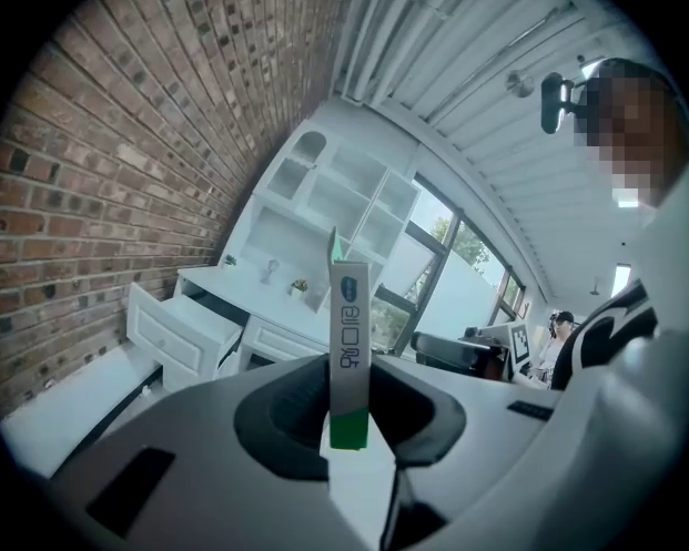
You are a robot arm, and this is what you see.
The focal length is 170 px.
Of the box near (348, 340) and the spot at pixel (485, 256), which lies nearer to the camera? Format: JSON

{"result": "box near (348, 340)"}

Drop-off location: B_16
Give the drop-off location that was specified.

The drop-off location is B_16.

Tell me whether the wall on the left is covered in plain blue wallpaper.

No, it isn't.

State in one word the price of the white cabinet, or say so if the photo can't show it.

Unknown

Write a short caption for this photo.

Gripper's view of a bright room

